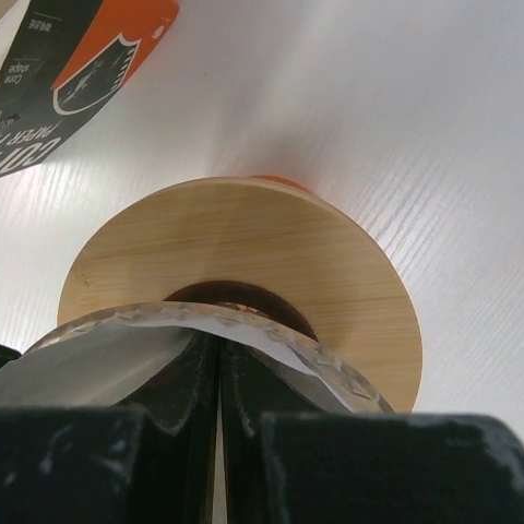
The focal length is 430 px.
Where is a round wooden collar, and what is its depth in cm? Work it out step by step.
Position in the image: (263, 234)
Edges: (95, 234), (415, 316)
Apparent size = √((415 − 95)² + (316 − 234)²) = 330 px
Real size ≈ 10.1 cm
Depth = focal length × real size ÷ apparent size = 430 × 10.1 ÷ 330 = 13.2 cm
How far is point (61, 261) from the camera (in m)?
0.30
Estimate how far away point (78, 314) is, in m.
0.14
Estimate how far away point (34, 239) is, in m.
0.29
